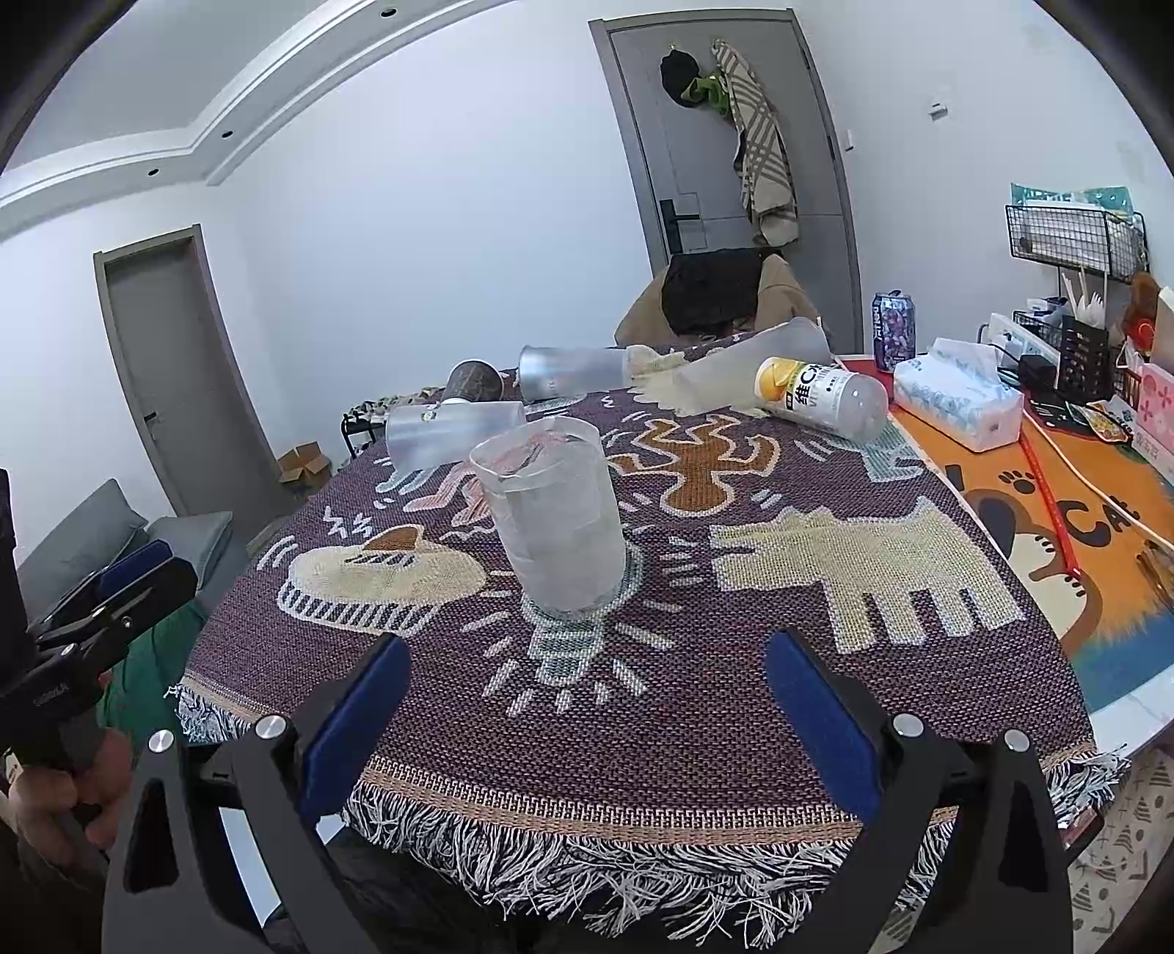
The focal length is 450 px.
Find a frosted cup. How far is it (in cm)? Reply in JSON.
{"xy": [544, 475], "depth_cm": 20.9}
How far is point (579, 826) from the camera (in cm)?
15.3
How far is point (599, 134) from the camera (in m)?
1.378
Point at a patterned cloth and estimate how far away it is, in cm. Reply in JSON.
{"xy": [617, 756], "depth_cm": 18.0}
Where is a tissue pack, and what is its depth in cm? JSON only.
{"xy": [952, 385], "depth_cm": 32.5}
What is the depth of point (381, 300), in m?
1.896
